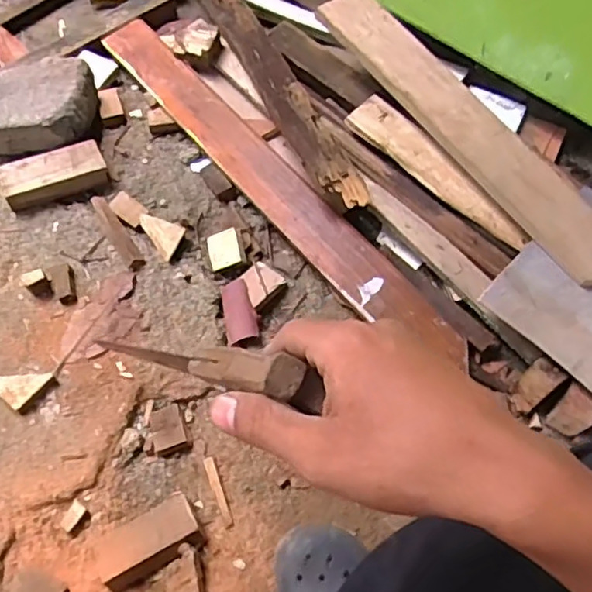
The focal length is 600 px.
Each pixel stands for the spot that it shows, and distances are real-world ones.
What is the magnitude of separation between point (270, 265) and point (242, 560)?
0.417 metres

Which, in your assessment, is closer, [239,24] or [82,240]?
[82,240]

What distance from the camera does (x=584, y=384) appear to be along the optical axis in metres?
0.760

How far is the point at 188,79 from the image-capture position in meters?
1.023

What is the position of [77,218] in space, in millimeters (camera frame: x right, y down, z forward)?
(-337, -120, 935)

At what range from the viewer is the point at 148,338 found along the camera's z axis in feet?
2.785

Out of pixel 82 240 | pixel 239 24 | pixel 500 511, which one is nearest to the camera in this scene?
pixel 500 511

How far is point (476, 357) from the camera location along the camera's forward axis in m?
0.839

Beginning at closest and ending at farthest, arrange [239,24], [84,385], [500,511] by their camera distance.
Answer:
[500,511] → [84,385] → [239,24]

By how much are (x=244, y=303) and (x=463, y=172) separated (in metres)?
0.377

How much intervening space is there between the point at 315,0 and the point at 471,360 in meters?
0.714

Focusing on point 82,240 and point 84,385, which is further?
point 82,240

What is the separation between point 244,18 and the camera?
1.042 metres

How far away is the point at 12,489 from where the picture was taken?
2.445ft

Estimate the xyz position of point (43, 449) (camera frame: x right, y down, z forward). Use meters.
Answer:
(-0.321, 0.194, 0.769)

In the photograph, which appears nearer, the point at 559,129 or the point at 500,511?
the point at 500,511

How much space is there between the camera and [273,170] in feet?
3.079

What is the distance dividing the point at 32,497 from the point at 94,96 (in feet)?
2.022

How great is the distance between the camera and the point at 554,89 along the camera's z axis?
0.960 meters

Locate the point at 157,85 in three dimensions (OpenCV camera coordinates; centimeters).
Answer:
(-23.3, -35.4, 101.8)

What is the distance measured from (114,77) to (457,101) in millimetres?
582

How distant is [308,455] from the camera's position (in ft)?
0.791

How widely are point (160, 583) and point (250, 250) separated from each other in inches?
18.46
